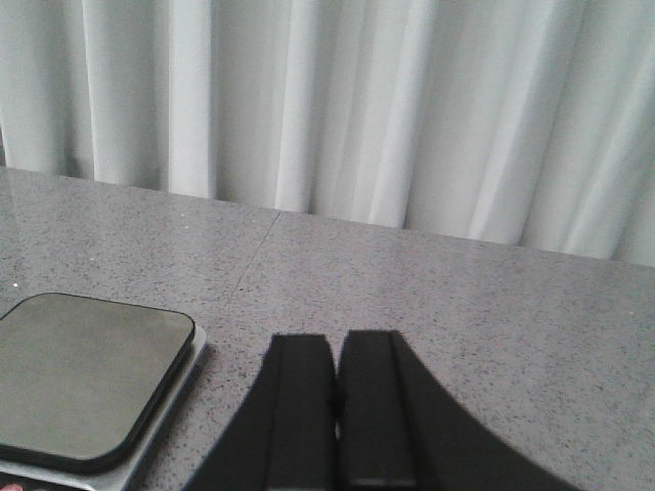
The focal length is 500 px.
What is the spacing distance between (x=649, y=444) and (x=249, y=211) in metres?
0.494

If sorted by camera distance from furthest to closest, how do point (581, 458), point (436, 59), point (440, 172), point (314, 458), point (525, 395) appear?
point (440, 172)
point (436, 59)
point (525, 395)
point (581, 458)
point (314, 458)

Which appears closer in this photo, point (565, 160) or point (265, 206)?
point (565, 160)

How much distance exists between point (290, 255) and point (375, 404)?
49.6 centimetres

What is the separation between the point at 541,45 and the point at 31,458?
604 millimetres

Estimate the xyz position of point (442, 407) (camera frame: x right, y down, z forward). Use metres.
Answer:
(0.019, 0.028, 0.080)

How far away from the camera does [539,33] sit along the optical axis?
0.572m

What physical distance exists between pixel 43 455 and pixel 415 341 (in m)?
0.299

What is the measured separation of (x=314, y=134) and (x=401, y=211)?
0.155 m

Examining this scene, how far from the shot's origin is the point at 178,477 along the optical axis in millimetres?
310

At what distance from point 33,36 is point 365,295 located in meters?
0.548

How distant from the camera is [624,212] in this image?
0.649 metres

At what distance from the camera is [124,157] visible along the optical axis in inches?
27.83

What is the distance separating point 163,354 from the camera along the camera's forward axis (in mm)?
354

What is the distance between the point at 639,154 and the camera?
615 mm

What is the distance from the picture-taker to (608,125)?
2.026 ft

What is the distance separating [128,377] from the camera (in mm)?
330

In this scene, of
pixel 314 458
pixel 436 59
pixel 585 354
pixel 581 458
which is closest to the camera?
pixel 314 458

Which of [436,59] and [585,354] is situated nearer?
[585,354]

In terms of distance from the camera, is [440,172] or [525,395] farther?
[440,172]

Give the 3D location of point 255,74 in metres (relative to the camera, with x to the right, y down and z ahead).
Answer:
(-0.090, -0.209, 0.663)

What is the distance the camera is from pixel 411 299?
52.4 centimetres

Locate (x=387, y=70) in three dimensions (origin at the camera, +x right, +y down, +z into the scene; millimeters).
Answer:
(78, -202, 625)
